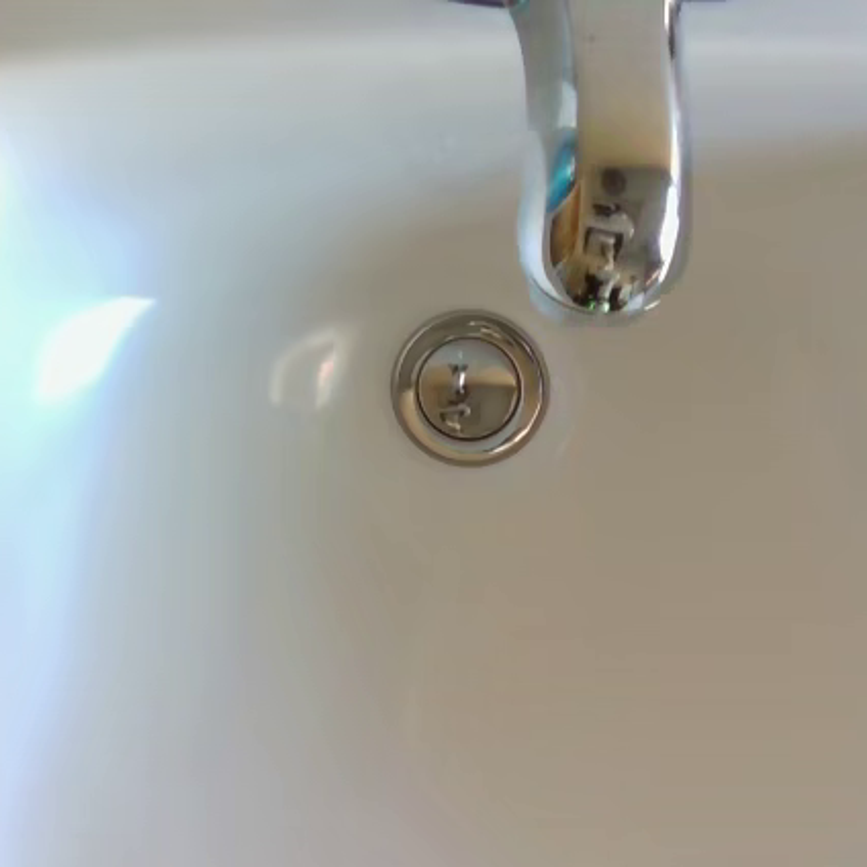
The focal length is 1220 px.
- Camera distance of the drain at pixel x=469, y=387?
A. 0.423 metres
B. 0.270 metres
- A.
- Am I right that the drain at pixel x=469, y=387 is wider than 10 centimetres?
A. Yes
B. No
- B.
